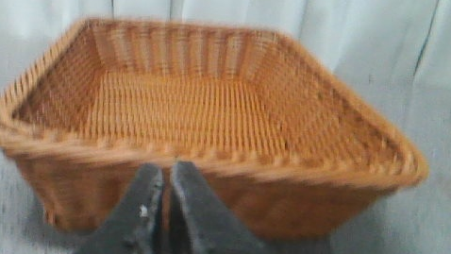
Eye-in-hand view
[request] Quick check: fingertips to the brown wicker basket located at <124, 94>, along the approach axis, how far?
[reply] 13.3 in.
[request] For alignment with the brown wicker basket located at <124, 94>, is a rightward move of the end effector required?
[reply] No.
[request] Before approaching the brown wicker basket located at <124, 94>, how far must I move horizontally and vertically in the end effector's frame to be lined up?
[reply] Left: 1.5 in / down: 3.9 in.
